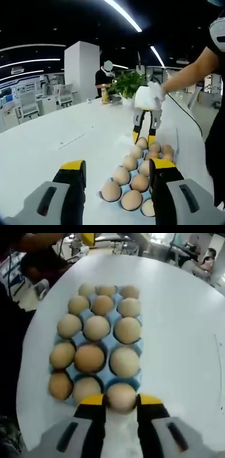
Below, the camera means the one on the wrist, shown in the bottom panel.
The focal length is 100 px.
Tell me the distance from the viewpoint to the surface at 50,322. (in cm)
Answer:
20.0 centimetres
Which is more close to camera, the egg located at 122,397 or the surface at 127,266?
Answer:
the egg located at 122,397
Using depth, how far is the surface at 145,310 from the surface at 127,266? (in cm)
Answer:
25.0 centimetres
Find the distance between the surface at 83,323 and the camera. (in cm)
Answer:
15.7 centimetres
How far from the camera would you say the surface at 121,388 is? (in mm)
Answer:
104 millimetres
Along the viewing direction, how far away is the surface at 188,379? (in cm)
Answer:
14.0 centimetres
